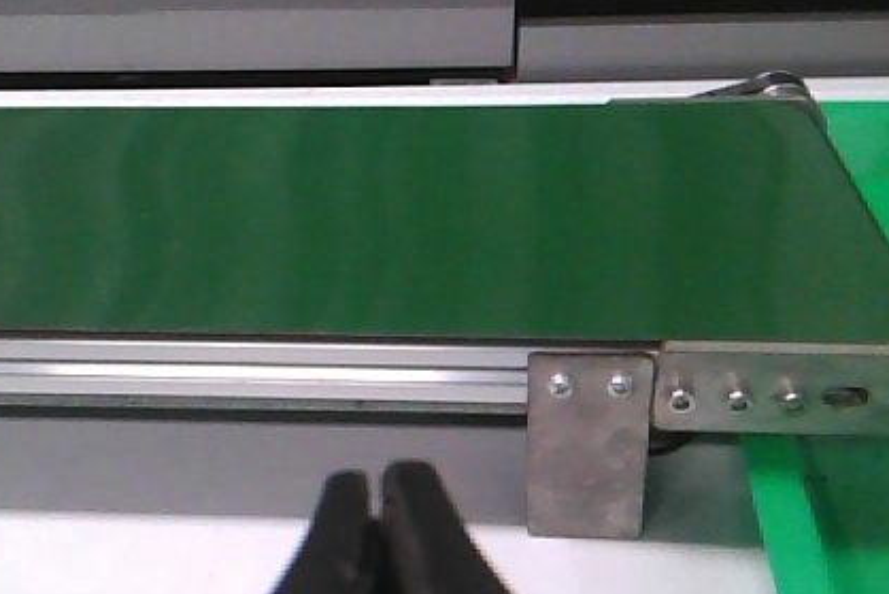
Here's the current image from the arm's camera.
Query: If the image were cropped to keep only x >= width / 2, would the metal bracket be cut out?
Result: no
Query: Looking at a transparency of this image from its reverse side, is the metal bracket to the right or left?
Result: left
